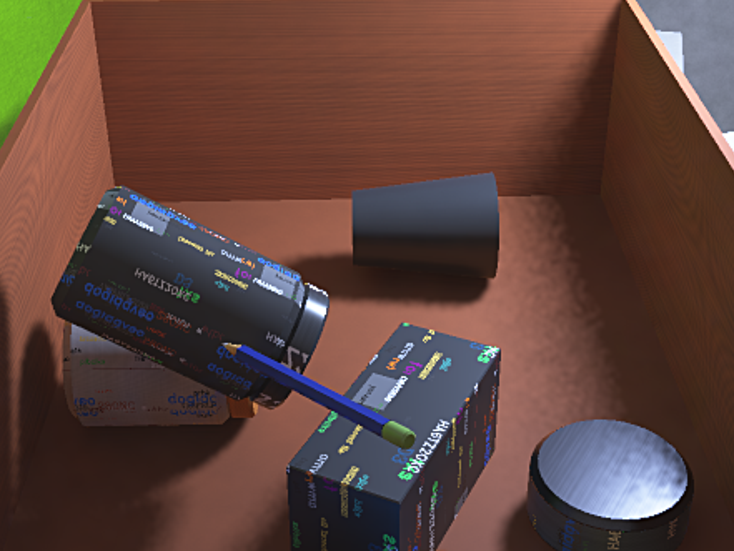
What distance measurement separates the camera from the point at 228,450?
68.5 centimetres

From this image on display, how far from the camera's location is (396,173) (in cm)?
92.8

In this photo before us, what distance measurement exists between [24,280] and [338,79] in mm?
317

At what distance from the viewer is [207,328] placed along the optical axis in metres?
0.580

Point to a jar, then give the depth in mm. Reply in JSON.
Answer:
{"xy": [188, 297], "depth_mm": 576}

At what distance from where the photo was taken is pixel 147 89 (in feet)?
2.902

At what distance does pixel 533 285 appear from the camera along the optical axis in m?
0.831

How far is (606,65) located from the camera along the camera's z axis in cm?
88.3

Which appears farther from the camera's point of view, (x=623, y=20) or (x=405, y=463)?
(x=623, y=20)

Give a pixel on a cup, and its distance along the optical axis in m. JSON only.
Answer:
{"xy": [430, 227], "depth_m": 0.794}

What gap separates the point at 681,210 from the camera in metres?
0.715

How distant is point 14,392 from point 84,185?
218 millimetres

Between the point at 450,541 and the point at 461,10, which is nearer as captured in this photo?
the point at 450,541

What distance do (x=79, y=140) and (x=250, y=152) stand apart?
0.153 meters

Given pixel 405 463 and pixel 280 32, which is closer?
pixel 405 463

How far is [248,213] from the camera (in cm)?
92.0

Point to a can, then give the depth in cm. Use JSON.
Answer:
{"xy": [610, 495], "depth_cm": 60.1}

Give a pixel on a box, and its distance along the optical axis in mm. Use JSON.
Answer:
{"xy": [383, 481], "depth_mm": 553}

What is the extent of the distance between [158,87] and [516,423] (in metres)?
0.383

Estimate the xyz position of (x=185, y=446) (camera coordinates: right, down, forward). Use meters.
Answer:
(-0.106, 0.100, 0.687)

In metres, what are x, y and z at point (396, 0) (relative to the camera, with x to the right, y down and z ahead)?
(0.022, -0.200, 0.852)
